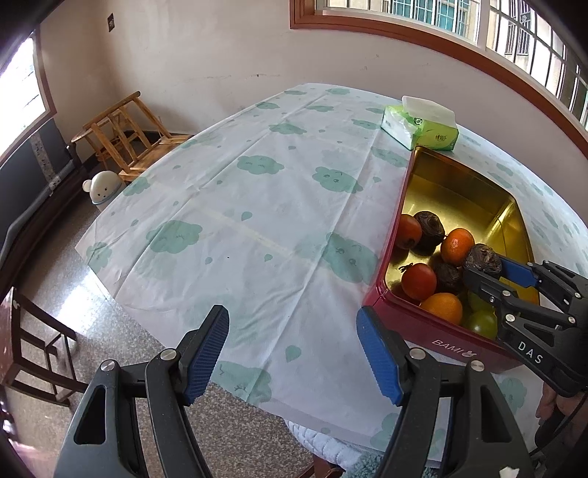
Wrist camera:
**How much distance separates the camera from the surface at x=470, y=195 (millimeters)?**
The camera is 248 mm from the surface at x=470, y=195.

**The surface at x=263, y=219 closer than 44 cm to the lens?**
yes

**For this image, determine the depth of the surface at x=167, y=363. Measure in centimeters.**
About 6.5 cm from the camera.

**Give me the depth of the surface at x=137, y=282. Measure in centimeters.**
Roughly 19.1 cm from the viewpoint.

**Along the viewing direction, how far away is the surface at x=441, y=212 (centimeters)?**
Close to 24.0 cm.

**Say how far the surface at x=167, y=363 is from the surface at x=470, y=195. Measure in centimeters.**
Estimated: 37.5 cm.

